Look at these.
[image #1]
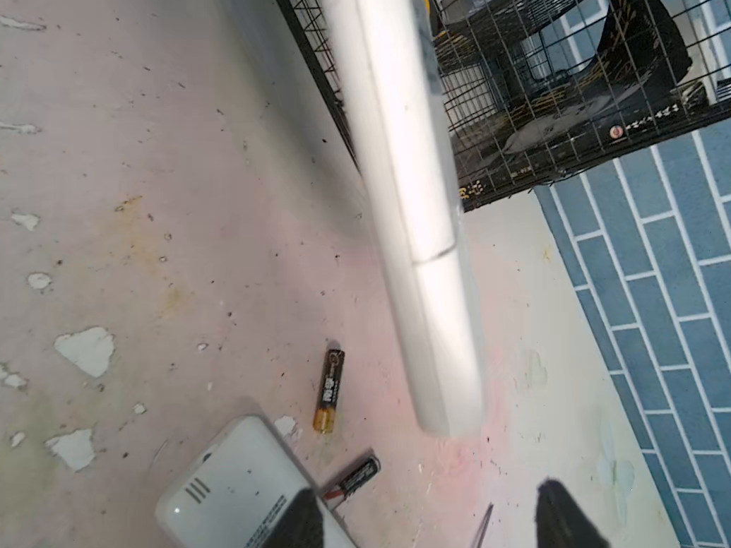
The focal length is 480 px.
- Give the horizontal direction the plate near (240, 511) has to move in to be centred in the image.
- Right
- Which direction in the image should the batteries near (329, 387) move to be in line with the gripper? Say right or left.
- Right
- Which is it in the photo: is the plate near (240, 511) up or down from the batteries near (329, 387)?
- Down
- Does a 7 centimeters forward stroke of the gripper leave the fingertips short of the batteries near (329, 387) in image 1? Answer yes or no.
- Yes
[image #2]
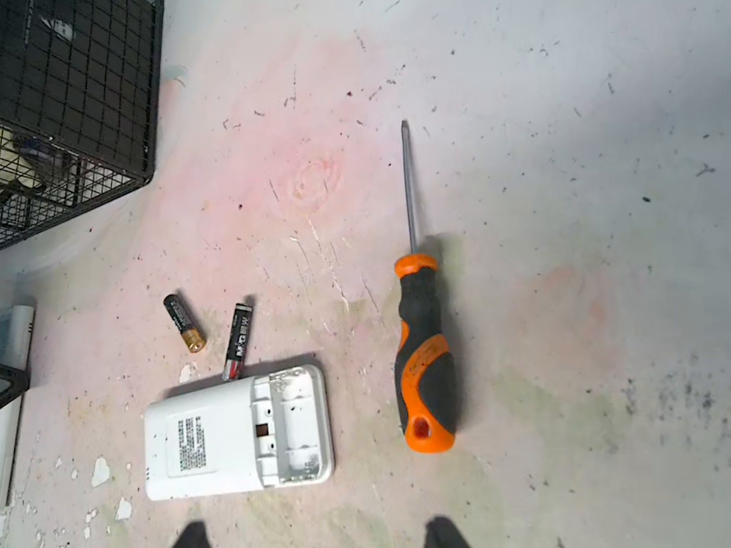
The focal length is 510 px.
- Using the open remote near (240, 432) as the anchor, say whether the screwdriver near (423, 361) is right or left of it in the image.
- Right
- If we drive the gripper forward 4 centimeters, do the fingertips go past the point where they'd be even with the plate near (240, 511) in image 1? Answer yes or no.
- No
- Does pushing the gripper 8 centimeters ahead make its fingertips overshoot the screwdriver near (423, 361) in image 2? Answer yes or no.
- No
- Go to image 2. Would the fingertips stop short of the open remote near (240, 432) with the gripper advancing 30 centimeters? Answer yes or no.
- No
